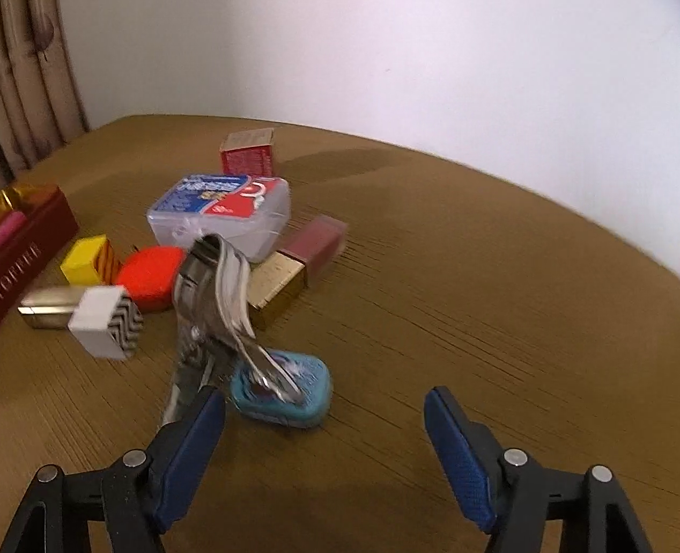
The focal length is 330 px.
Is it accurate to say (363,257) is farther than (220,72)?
No

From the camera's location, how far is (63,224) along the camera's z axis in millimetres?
222

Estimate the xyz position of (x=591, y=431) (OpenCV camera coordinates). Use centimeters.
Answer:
(13.4, 7.6, 12.1)

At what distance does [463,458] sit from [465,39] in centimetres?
33.2

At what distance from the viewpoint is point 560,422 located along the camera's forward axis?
12.7cm

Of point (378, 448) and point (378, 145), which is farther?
point (378, 145)

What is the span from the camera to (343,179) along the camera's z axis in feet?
0.916

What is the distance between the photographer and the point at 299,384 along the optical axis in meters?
0.123

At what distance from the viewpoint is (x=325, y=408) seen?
12.3cm

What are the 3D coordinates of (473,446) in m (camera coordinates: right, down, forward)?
(0.040, 0.049, 0.081)

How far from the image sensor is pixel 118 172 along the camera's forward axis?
32.5 centimetres

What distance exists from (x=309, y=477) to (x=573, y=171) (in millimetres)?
339

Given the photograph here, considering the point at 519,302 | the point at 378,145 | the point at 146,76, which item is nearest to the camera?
the point at 519,302

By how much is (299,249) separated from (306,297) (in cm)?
2.7

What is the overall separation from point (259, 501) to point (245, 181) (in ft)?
0.628

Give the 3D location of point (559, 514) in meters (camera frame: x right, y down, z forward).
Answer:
(0.065, 0.066, 0.060)

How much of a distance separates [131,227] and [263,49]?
11.30 inches

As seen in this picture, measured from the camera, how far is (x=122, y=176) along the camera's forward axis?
313 mm

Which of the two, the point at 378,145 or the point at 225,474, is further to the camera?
the point at 378,145

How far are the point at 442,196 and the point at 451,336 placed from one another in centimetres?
14.2

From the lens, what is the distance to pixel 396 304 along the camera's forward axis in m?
0.181

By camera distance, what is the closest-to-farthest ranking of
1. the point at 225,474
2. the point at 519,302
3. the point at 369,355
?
the point at 225,474, the point at 369,355, the point at 519,302

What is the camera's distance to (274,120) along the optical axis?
40.8cm
